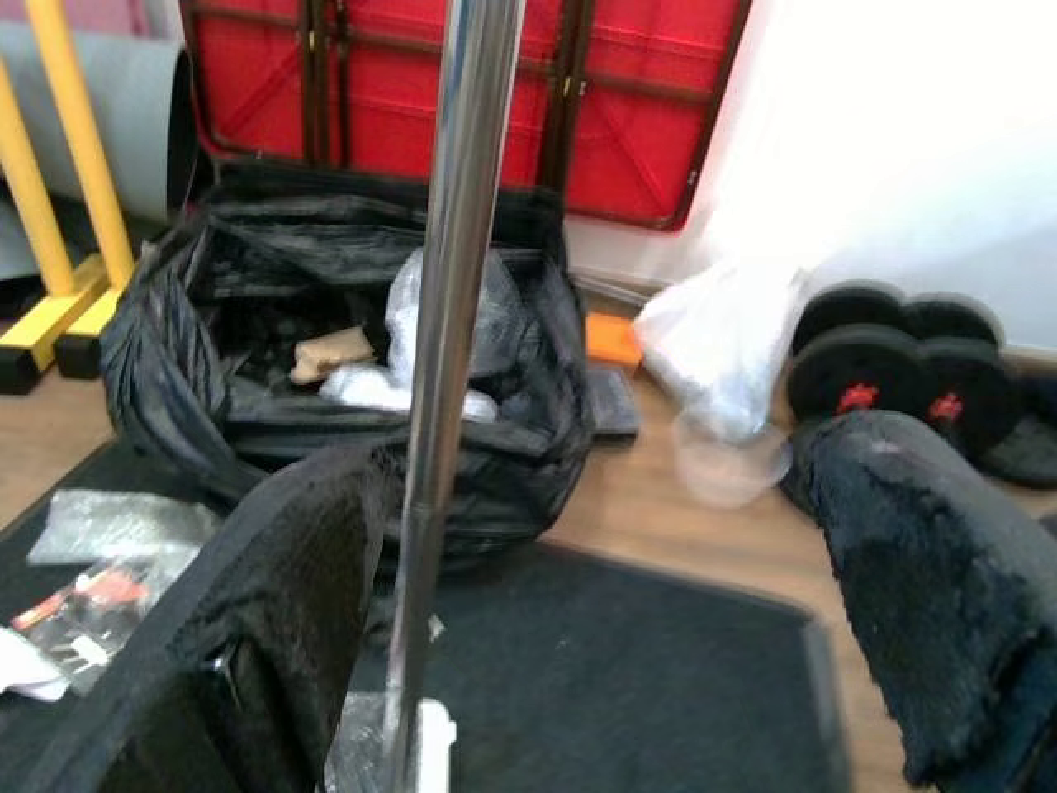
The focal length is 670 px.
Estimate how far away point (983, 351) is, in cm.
92.7
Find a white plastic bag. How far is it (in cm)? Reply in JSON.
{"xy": [714, 334], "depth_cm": 101.6}
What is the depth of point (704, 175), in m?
1.121
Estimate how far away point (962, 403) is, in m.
0.963
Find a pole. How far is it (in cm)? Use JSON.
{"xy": [483, 33], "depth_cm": 12.5}
